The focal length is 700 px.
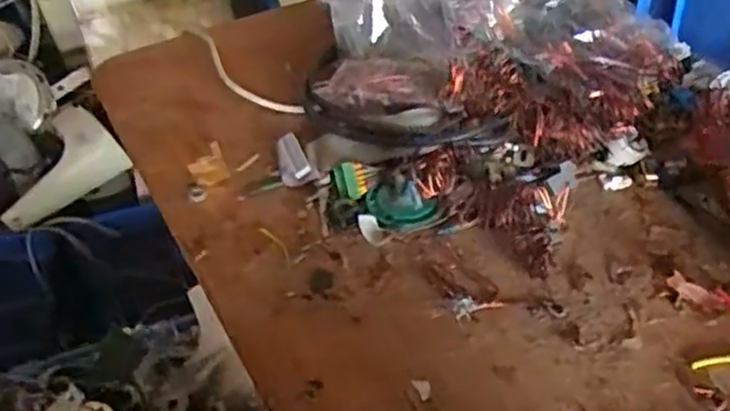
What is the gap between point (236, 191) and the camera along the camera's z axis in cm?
62.5

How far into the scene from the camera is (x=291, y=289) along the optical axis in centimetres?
53.3

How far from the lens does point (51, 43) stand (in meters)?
1.401

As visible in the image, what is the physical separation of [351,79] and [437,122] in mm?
101

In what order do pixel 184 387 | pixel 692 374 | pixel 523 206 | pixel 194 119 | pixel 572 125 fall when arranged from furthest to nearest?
pixel 184 387 > pixel 194 119 > pixel 572 125 > pixel 523 206 > pixel 692 374

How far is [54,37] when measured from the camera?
138.9cm

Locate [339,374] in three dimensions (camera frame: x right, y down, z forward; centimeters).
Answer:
(-1.6, 11.2, 48.0)

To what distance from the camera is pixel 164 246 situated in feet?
3.915

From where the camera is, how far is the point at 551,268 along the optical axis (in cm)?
52.0

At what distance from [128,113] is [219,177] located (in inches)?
5.10

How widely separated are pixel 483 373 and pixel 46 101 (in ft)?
3.299

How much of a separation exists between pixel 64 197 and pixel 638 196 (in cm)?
89.7

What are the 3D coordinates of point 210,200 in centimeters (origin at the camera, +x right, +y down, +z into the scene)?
(-13.5, -0.5, 62.6)

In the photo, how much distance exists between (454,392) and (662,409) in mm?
130

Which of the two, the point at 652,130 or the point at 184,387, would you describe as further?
the point at 184,387

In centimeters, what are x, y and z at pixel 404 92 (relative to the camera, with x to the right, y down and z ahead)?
(3.7, -10.6, 65.0)

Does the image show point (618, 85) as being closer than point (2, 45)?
Yes

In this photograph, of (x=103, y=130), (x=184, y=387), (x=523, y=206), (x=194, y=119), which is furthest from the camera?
(x=103, y=130)

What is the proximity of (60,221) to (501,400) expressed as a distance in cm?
90.0

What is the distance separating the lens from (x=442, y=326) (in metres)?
0.495

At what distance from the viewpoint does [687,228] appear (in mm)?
541

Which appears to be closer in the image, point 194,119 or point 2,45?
point 194,119

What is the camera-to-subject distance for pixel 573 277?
0.515 m
